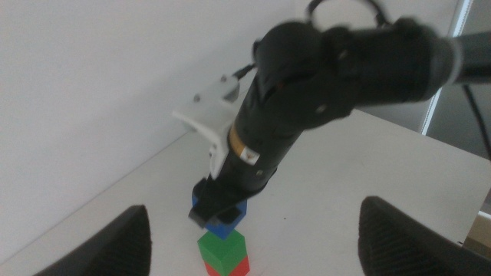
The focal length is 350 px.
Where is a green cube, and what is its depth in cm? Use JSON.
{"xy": [224, 252], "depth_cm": 49.0}
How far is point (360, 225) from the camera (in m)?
0.118
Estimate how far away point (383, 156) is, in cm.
74.0
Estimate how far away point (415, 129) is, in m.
0.933
